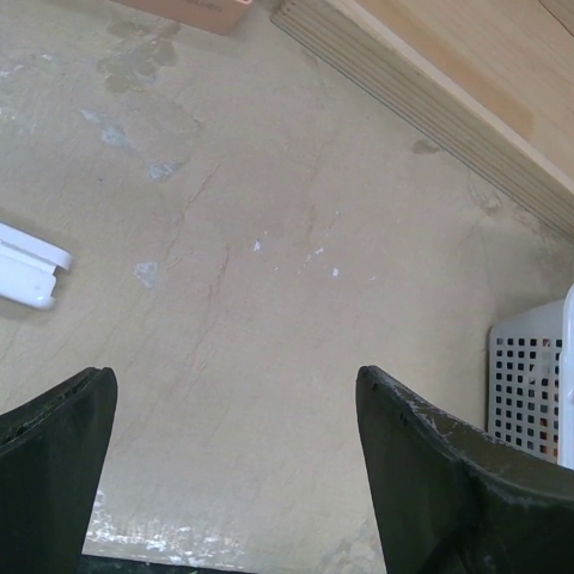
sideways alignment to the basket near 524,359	right by 0.23 m
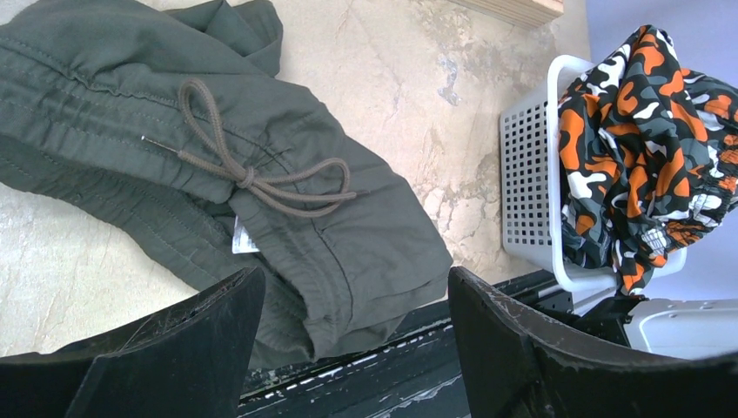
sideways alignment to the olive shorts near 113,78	left by 0.14 m
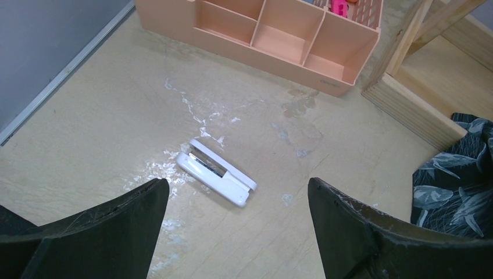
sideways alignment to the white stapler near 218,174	left by 0.03 m
